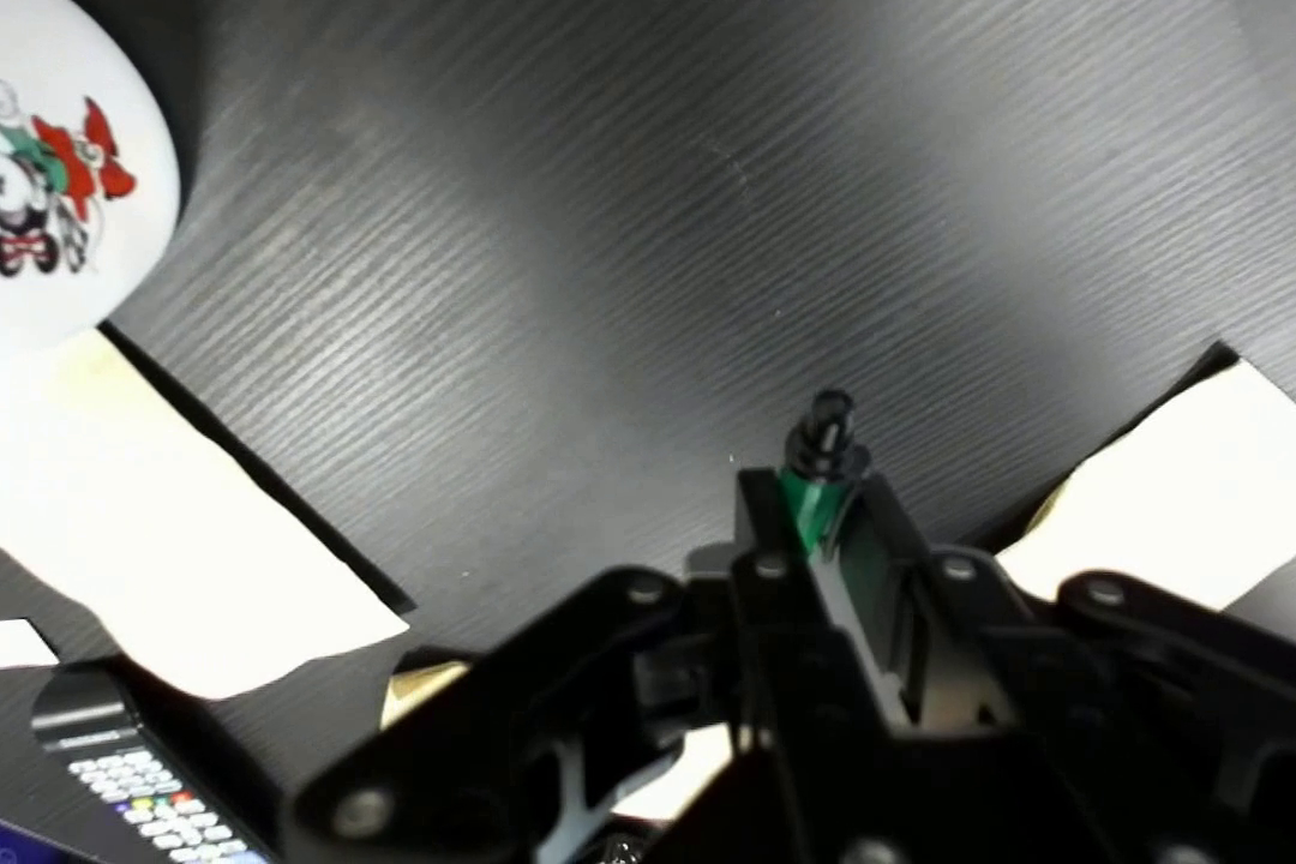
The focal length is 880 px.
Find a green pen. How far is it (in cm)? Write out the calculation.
Position in the image: (821, 469)
Opposite edges: (784, 451), (851, 487)
Apparent span = sqrt((851 - 784)^2 + (487 - 451)^2) = 76 px
True span ≈ 1.3 cm
Distance from the camera = focal length * true span / apparent span = 880 * 1.3 / 76 = 15.1 cm
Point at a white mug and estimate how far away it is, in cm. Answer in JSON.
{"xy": [27, 169], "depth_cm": 18.0}
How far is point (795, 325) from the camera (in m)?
0.280
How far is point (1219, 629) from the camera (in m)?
0.112
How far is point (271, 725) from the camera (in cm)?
40.6
